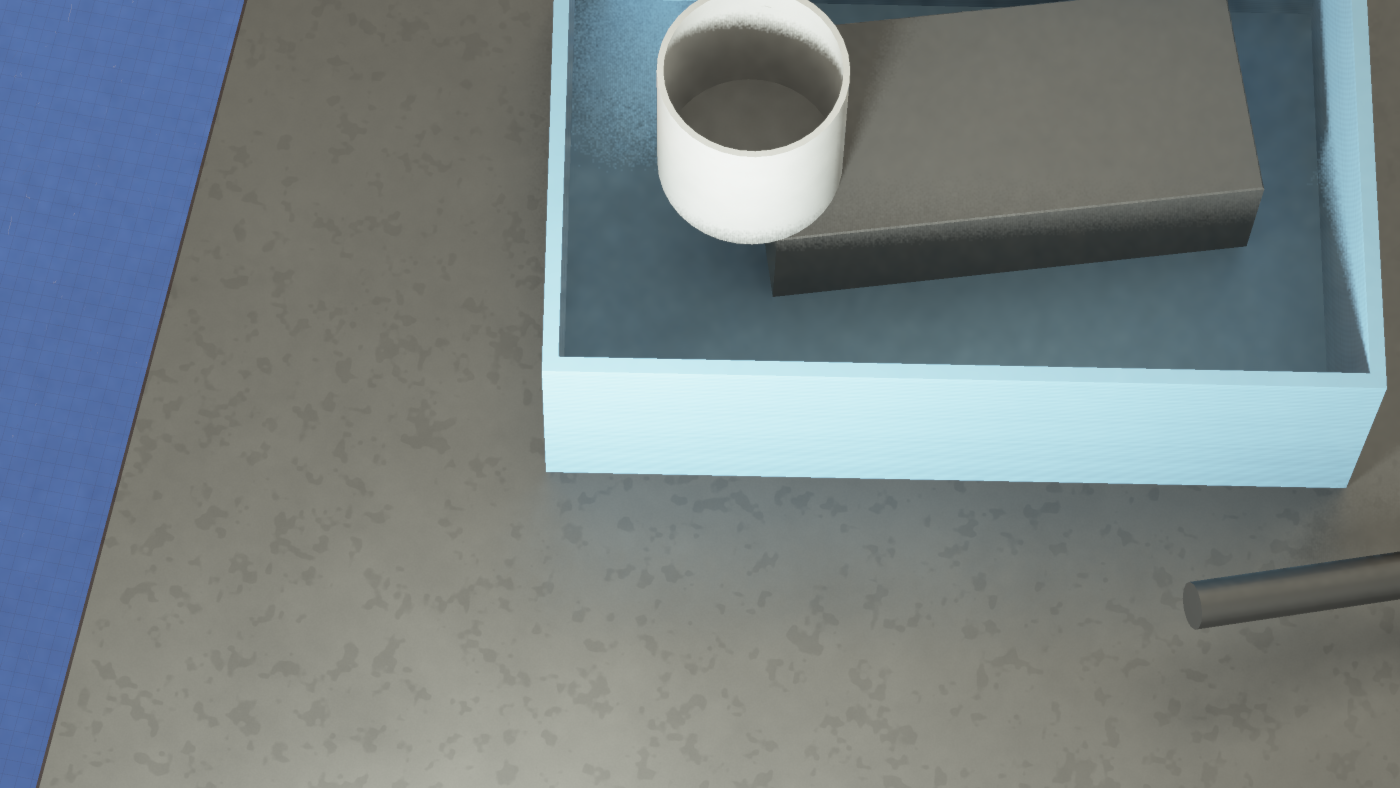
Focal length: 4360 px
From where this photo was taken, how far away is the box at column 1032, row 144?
2.06 m
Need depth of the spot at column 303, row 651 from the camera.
2.03 m
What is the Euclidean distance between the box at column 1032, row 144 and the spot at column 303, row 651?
0.42 m
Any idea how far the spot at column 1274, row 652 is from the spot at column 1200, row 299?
0.18 m
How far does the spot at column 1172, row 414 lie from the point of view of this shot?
1.99 m
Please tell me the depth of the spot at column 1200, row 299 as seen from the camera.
2.10 m
